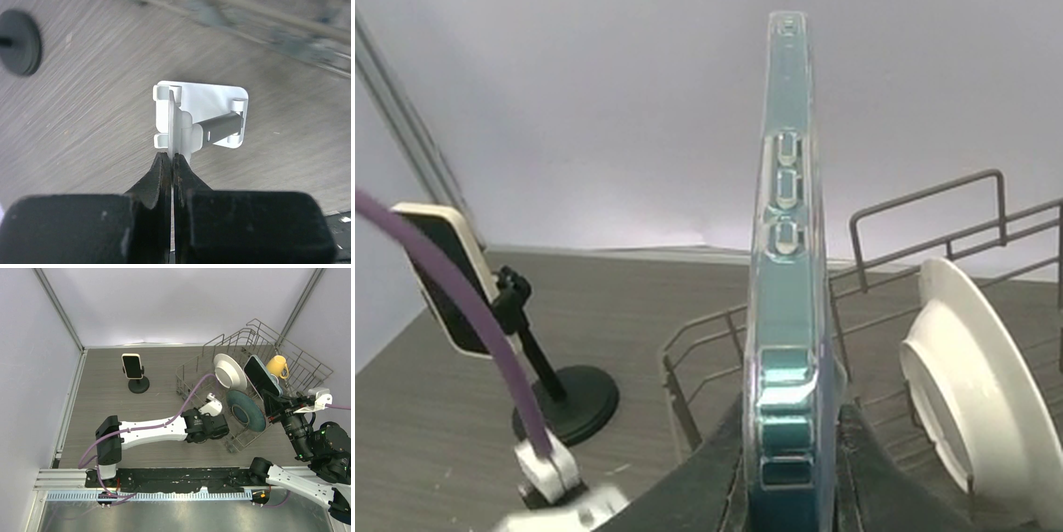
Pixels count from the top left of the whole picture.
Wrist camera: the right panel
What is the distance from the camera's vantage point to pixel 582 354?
2.849ft

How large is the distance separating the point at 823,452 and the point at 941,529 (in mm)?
20

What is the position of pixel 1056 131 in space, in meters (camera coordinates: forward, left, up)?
(0.704, -0.345, 0.136)

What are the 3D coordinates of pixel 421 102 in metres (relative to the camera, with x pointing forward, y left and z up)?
(1.067, 0.381, 0.216)

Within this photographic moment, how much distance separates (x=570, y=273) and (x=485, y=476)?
341 mm

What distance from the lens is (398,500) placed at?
2.469 feet

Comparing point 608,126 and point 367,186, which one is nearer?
point 608,126

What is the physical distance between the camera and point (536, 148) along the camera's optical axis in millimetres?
1031

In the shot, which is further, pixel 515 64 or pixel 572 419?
pixel 515 64

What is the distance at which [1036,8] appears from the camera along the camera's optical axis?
0.648 metres

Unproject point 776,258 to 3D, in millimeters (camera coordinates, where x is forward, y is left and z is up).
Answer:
(106, -10, 1)

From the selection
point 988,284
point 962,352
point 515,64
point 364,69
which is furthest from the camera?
point 364,69

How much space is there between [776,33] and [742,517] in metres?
0.125

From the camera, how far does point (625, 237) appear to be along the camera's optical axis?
3.508 ft

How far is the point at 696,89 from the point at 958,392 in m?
0.538

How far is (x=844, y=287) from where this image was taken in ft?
2.755

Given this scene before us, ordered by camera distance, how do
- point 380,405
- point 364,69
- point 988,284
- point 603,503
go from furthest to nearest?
1. point 364,69
2. point 380,405
3. point 988,284
4. point 603,503

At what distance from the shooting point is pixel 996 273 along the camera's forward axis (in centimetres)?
79.1

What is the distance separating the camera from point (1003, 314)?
731 mm

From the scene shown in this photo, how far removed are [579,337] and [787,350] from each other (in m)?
0.822

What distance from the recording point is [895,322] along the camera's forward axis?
30.17 inches

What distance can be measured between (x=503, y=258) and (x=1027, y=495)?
0.856 metres

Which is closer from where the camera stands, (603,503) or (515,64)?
(603,503)
